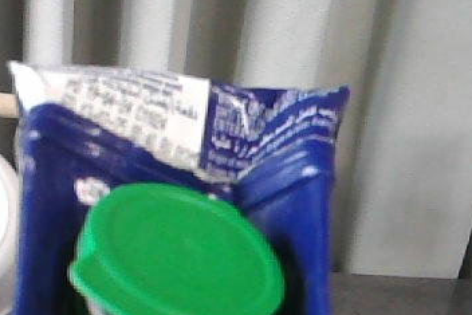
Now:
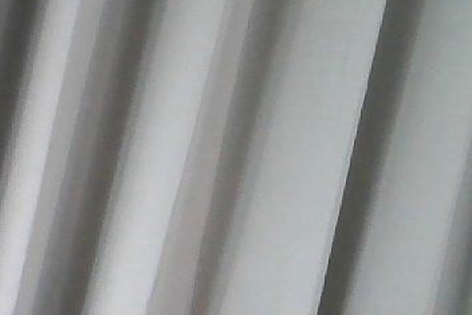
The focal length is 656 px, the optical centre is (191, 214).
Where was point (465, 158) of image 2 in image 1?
out of view
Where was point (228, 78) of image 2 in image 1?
out of view
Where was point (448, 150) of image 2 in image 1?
out of view
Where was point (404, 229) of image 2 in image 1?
out of view
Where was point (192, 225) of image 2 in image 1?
out of view
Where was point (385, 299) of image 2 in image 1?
out of view
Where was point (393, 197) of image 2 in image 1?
out of view
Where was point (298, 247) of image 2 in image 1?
out of view
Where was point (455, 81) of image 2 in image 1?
out of view
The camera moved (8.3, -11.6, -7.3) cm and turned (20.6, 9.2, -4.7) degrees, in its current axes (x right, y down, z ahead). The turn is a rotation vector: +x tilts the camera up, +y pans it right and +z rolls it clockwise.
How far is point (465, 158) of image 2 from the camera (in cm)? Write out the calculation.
In image 1: out of view, so can't triangulate
Estimated depth ≈ 69.1 cm
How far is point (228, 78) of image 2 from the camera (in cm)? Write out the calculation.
In image 1: out of view, so can't triangulate
Estimated depth ≈ 64.8 cm
